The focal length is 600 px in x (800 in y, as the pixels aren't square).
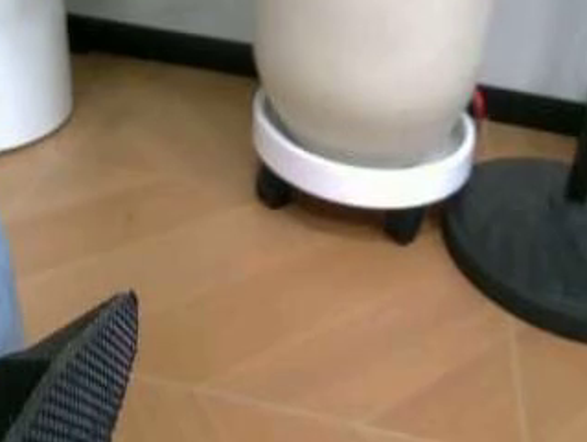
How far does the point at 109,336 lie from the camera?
0.09 metres

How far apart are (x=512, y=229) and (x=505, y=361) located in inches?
8.32

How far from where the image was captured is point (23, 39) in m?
1.10

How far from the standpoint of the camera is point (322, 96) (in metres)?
0.91

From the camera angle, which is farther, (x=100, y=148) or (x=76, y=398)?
(x=100, y=148)

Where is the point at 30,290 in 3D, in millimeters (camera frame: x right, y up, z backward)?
(-370, -75, -857)

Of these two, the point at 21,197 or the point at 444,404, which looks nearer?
the point at 444,404

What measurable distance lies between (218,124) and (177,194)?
25.1 cm

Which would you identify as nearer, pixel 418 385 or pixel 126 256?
pixel 418 385

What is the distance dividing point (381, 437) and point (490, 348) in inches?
8.69

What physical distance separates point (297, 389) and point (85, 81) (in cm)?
89.7

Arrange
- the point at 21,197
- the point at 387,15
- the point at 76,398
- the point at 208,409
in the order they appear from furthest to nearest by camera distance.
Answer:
the point at 21,197 → the point at 387,15 → the point at 208,409 → the point at 76,398

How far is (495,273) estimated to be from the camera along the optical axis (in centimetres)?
88.5

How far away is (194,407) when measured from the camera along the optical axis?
0.71 meters

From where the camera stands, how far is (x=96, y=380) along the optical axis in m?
0.08

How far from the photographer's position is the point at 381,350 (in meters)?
0.80

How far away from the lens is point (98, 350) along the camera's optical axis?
0.280 feet

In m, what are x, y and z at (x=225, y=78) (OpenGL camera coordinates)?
(-0.159, 0.252, -1.469)

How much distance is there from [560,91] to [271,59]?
75.4 centimetres

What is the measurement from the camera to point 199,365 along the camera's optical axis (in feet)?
2.52

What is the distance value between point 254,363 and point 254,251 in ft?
0.69

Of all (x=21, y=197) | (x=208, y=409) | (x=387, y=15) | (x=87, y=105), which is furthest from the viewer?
(x=87, y=105)

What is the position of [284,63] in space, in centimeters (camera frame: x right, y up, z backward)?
(-1.2, 17.8, -93.3)
